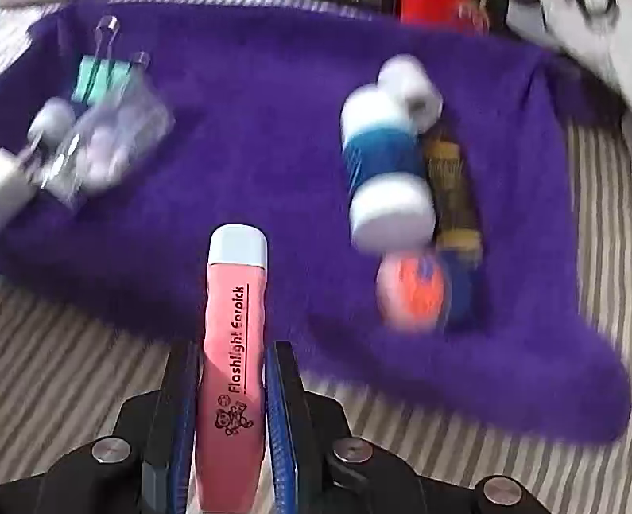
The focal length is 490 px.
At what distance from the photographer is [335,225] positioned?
23.0 centimetres

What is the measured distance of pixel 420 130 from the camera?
266mm

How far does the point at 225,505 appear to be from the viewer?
10.3cm

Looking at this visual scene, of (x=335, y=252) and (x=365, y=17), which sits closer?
(x=335, y=252)

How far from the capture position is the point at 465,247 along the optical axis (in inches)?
8.43

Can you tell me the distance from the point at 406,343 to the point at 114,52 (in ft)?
0.913

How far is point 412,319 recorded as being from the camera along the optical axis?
0.615 feet

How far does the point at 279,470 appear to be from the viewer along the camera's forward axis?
86 mm

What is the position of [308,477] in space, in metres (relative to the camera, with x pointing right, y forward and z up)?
(0.000, 0.077, -0.037)

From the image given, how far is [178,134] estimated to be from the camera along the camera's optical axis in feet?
0.859

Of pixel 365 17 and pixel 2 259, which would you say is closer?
pixel 2 259

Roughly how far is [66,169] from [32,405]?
0.372ft

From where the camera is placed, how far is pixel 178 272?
0.704 ft

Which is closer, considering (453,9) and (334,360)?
(334,360)

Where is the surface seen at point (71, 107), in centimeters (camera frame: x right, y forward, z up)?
(-14.2, 25.2, 8.8)

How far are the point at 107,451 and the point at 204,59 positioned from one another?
281 millimetres

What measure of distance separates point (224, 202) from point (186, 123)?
0.065 m
